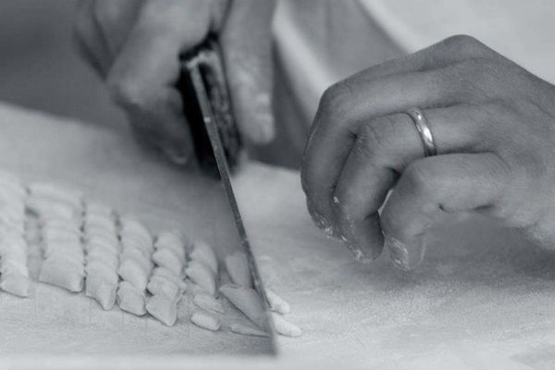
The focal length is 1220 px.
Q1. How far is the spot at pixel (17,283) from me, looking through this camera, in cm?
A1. 49.8

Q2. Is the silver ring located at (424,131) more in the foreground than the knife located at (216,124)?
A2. Yep

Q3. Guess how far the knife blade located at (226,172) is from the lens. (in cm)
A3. 51.4

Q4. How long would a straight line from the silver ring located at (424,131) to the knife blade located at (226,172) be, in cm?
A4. 9.0

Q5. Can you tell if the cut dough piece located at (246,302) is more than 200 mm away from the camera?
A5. Yep

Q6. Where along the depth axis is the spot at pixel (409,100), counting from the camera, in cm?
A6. 48.7

